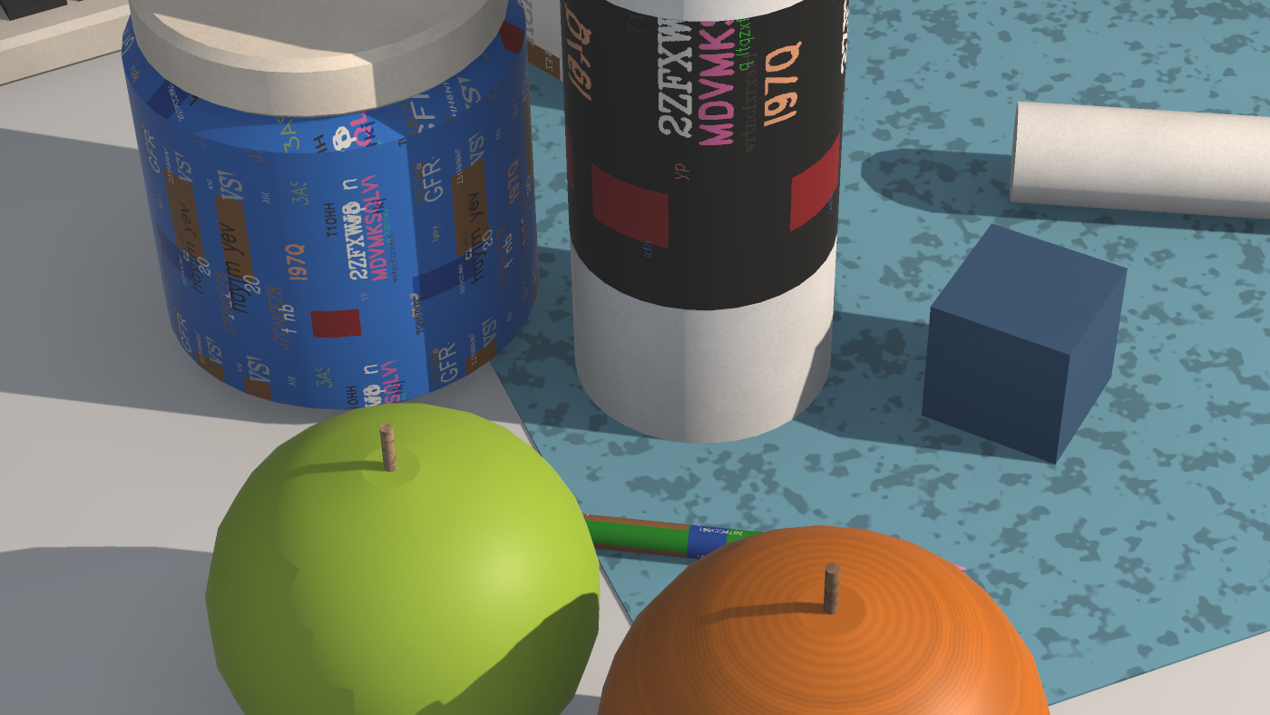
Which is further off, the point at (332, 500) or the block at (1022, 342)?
The block at (1022, 342)
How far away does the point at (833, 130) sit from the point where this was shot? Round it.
Approx. 54 cm
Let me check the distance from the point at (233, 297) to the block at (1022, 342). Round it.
Approx. 17 cm
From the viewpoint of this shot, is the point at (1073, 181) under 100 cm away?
Yes
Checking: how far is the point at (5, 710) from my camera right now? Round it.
Approx. 53 cm
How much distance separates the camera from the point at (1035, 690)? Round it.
Approx. 45 cm
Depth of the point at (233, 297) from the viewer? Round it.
Approx. 57 cm
